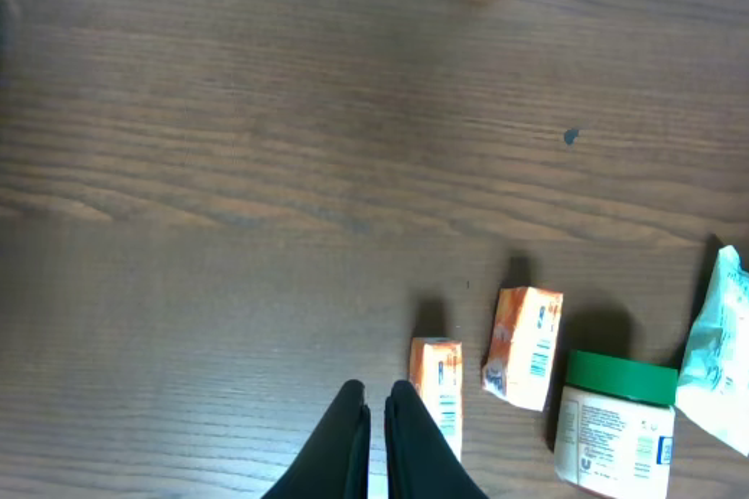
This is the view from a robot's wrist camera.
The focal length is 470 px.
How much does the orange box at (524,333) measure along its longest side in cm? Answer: 7.1
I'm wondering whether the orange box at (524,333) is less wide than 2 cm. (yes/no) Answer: No.
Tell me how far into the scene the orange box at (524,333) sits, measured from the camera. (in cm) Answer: 29.4
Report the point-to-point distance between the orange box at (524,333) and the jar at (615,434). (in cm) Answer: 7.9
